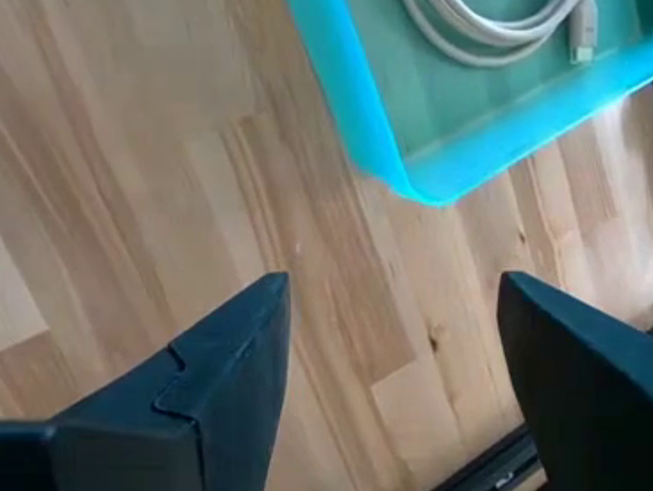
L/R of the teal bin near x=441, y=122 w.r.t. gripper	right
end effector to the teal bin near x=441, y=122 axial	23.8 centimetres
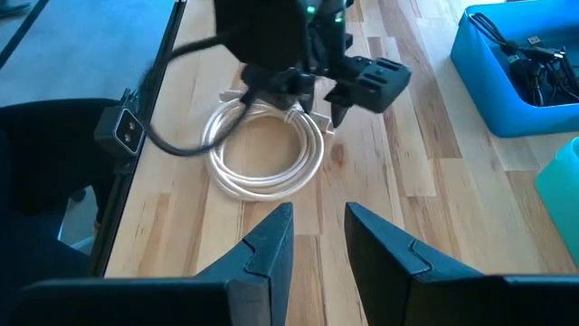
L/R of the teal bin near x=557, y=177 w.r.t. gripper	right
end effector to the teal bin near x=557, y=177 axial	18.6 centimetres
